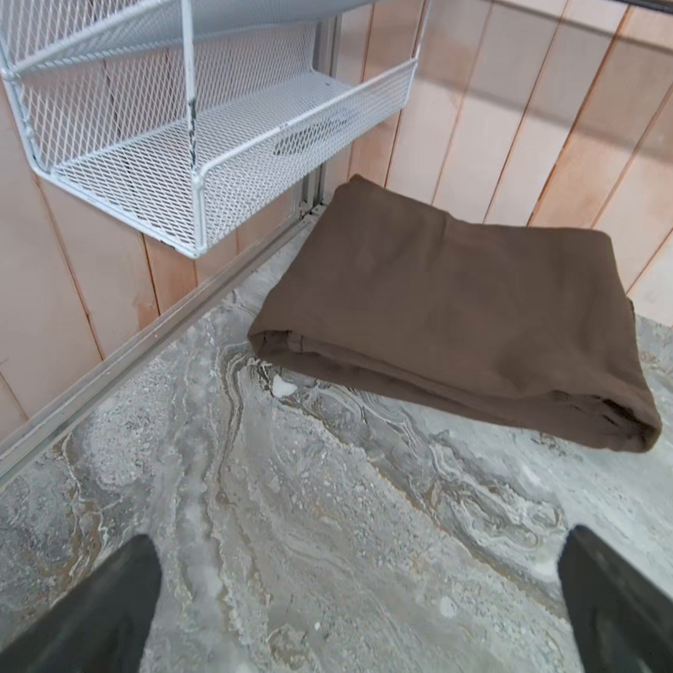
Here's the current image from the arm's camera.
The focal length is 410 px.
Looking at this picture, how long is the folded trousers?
330 mm, roughly.
